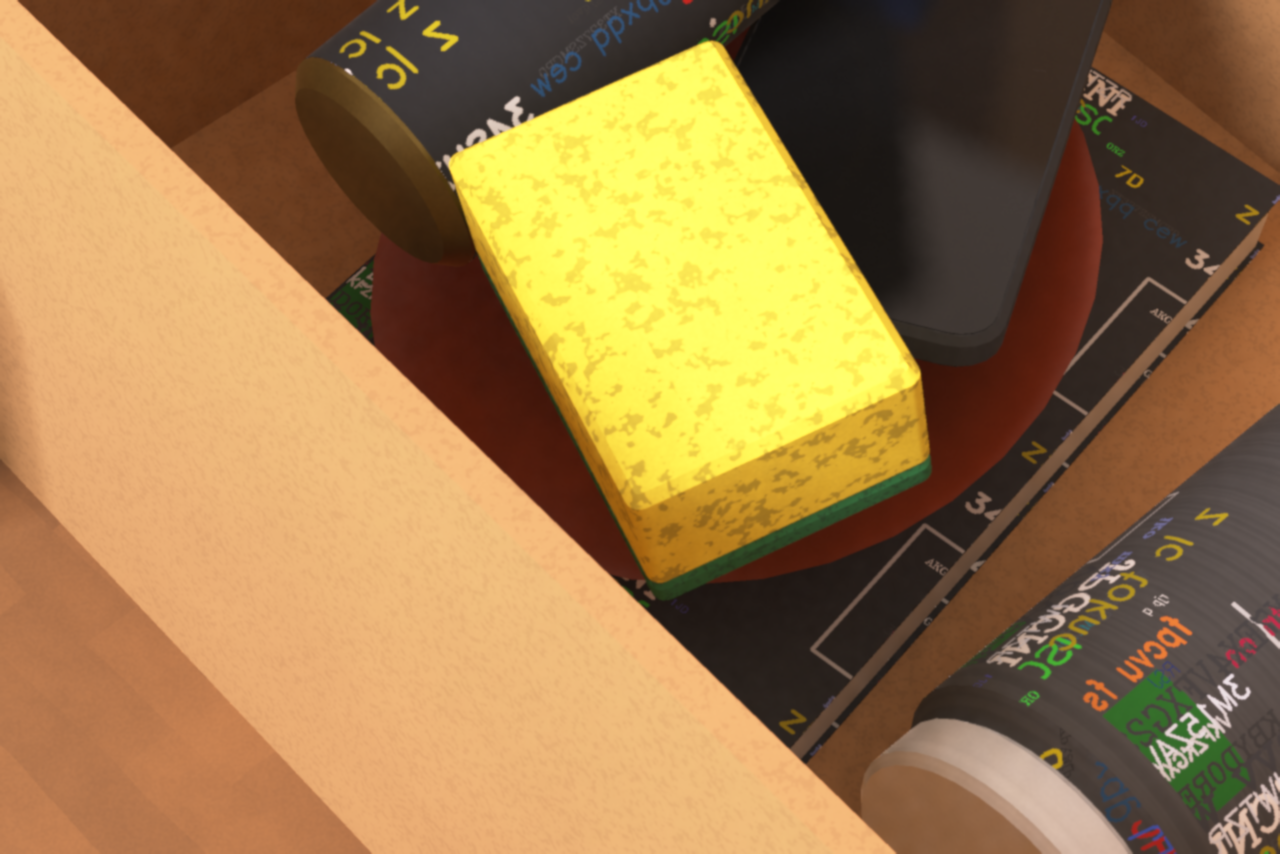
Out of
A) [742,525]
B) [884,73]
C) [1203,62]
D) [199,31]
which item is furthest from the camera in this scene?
[1203,62]

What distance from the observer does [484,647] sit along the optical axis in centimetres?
54.3

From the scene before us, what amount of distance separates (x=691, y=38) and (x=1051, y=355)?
10.2 cm

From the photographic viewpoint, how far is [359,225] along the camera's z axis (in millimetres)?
747

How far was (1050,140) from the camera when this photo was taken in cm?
65.3

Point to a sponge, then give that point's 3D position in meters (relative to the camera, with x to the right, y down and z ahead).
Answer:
(694, 319), at (0.010, -0.020, 0.563)

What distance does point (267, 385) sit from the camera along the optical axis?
552 mm

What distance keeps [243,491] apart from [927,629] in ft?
0.584

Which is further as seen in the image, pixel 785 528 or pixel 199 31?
pixel 199 31

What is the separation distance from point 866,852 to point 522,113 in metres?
0.197

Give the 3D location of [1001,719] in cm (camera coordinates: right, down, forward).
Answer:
(7.0, 5.7, 60.3)

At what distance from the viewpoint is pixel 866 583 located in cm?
67.6

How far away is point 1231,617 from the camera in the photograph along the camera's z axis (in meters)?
0.610

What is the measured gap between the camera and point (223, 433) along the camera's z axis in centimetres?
58.3

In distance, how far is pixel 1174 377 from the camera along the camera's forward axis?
0.741 metres

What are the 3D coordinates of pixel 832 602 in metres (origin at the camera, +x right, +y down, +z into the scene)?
(0.042, 0.038, 0.672)

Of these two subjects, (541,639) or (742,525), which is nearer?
(541,639)

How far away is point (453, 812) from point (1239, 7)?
296mm
